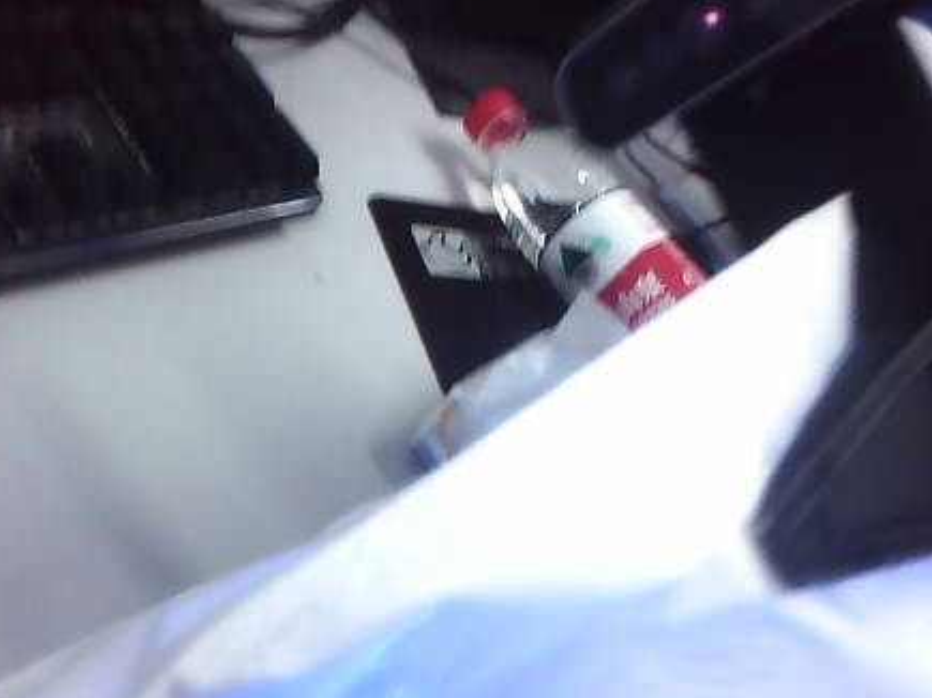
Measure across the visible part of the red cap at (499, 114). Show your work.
Physical size ≈ 3.1 cm
Edges: (468, 129), (520, 104)
Apparent size = √((520 - 468)² + (129 - 104)²) = 58 px
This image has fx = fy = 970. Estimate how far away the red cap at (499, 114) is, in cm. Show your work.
Depth = focal length · physical size / apparent size = 970 · 3.1 / 58 = 51.8 cm
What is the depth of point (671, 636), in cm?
14.0
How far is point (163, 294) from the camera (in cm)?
39.5
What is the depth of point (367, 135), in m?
0.53
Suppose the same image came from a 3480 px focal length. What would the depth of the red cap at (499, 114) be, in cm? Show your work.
Depth = focal length · physical size / apparent size = 3480 · 3.1 / 58 = 186.0 cm
